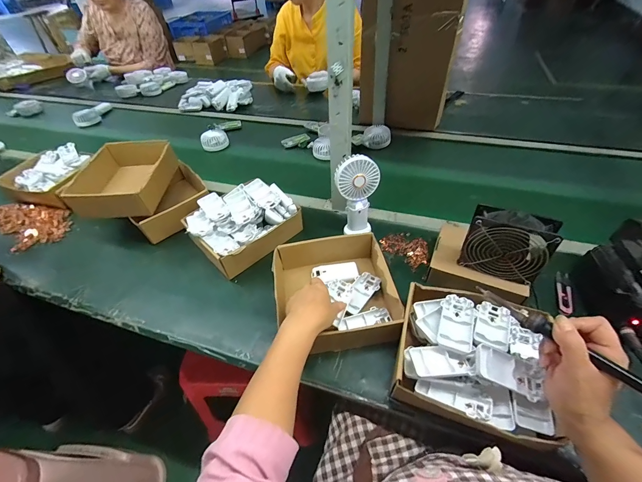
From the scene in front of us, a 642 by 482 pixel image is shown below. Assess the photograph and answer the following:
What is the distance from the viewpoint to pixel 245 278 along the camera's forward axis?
1.986ft

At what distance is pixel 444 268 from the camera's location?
21.11 inches

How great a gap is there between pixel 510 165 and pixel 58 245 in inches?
51.01

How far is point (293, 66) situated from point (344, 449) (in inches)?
64.51

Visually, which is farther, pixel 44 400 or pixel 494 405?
pixel 44 400

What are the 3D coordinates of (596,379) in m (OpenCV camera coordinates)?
(0.290, 0.146, 0.307)

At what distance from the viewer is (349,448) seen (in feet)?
1.437

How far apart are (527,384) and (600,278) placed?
272 millimetres

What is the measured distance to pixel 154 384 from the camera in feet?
3.842

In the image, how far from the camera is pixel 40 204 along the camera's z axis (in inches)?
32.37

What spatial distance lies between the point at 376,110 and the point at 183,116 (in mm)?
781

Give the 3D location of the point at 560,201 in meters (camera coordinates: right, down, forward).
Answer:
(0.630, -0.104, 0.768)

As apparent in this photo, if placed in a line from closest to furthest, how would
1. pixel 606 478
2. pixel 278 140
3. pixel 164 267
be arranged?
pixel 606 478
pixel 164 267
pixel 278 140

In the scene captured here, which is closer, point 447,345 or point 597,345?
point 597,345

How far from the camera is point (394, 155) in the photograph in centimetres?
98.9

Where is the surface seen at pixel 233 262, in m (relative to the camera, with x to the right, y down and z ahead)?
(-0.173, 0.043, 0.579)

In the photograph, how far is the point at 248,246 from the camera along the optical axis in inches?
23.21

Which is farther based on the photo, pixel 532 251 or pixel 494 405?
pixel 532 251

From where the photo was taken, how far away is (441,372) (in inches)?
15.52

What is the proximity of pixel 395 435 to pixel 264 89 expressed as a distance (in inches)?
56.44

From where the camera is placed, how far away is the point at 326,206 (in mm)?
742

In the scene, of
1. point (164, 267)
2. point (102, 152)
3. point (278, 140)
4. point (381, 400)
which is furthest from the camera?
point (278, 140)

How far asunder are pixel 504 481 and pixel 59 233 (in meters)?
0.985
